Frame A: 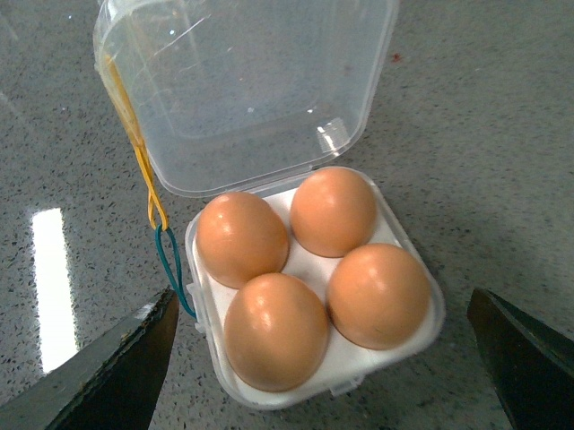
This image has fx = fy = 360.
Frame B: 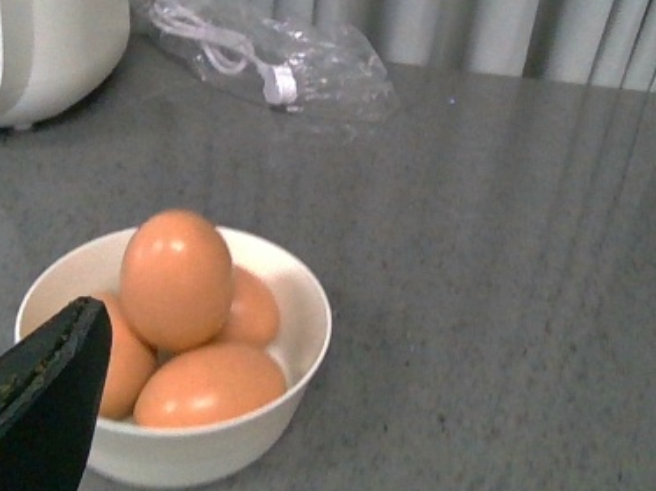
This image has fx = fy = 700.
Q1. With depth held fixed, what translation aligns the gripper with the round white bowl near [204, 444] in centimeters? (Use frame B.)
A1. Translate 4.8 centimetres left and 12.4 centimetres down.

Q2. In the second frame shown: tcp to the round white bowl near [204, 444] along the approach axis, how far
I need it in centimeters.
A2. 7.5 centimetres along the approach axis.

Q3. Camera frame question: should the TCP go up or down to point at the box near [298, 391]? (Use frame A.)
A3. Down, as the camera sees it.

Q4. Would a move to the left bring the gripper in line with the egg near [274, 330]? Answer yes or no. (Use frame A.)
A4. yes

